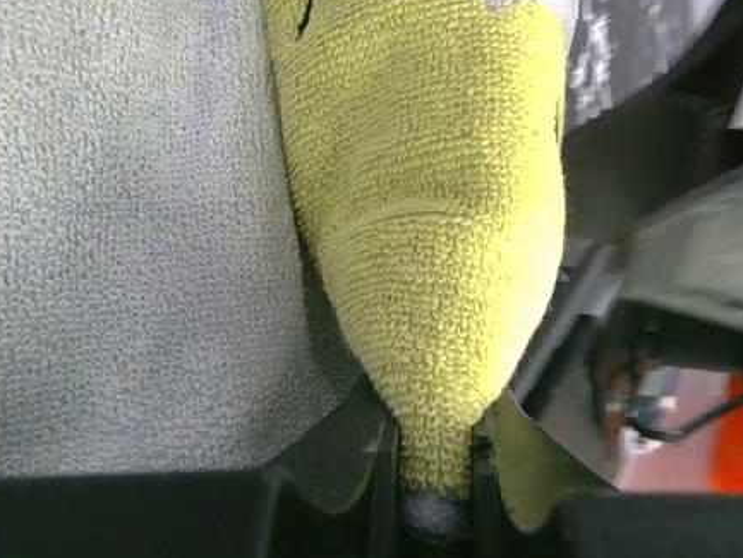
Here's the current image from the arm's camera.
0.8 in forward along the gripper axis — would that still leave it short of the yellow towel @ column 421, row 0? Write 1 for yes and 0 for no. Answer: 1
